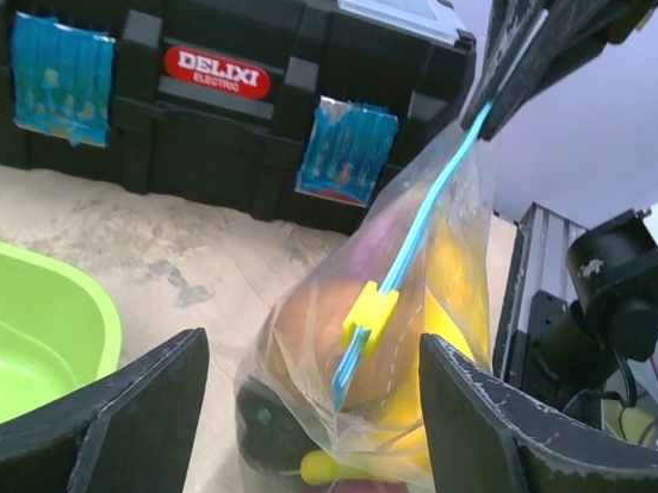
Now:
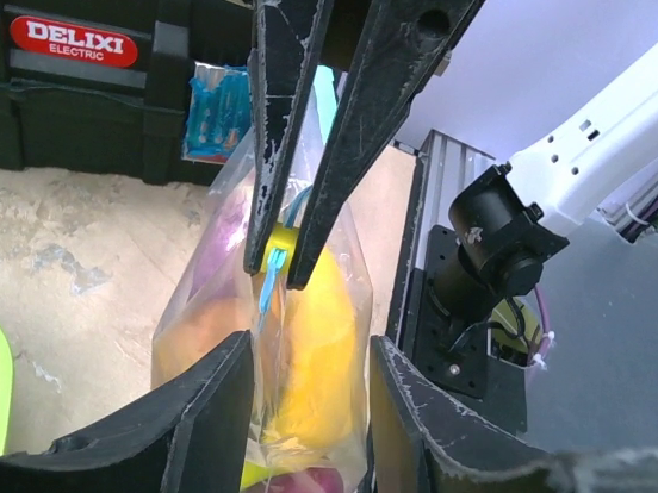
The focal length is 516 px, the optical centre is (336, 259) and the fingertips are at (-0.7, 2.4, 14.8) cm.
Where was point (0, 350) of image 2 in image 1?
[112, 338]
